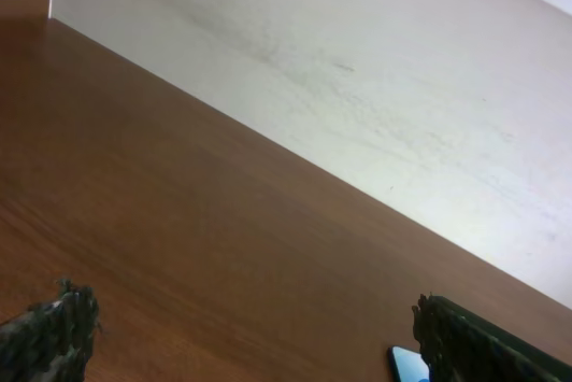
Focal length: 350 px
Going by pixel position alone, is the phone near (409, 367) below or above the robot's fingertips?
below
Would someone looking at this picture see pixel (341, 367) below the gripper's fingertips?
yep
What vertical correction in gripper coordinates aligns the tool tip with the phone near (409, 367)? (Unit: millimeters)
down by 231
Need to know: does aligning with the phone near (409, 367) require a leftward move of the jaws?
nope
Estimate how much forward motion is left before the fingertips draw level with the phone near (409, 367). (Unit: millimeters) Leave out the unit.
156
